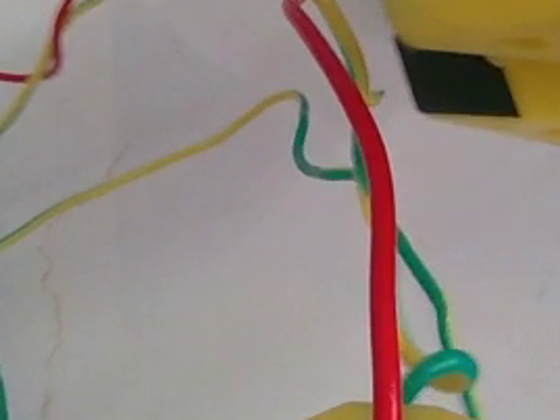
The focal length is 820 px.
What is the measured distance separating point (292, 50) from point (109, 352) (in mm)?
213

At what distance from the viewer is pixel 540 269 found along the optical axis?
39.4 cm

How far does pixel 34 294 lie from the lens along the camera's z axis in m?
0.356

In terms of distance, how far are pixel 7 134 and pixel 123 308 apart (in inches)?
4.54

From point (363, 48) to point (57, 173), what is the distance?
0.631 ft

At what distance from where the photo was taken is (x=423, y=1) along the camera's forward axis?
7.3cm

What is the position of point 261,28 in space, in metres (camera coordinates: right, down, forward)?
(-0.011, -0.108, 0.486)

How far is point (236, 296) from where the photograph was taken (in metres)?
0.366

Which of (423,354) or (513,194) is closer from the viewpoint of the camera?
(423,354)

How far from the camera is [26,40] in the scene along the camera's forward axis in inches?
17.87

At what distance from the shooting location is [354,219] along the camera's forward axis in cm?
40.0

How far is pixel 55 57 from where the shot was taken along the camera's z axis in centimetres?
44.8

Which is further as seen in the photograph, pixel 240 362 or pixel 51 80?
pixel 51 80

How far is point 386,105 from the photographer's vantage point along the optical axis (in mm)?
456

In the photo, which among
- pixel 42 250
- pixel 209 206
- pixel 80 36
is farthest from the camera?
pixel 80 36

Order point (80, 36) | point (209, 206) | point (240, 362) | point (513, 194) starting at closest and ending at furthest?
point (240, 362)
point (209, 206)
point (513, 194)
point (80, 36)

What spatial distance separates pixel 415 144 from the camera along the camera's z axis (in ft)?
1.437

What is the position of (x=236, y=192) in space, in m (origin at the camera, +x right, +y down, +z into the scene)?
(-0.020, -0.009, 0.404)

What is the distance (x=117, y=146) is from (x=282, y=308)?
4.73 inches

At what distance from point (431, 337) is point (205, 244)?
111 mm

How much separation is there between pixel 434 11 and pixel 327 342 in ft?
0.963

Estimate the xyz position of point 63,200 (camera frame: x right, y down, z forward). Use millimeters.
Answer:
(-97, -5, 387)

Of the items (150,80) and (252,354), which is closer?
(252,354)
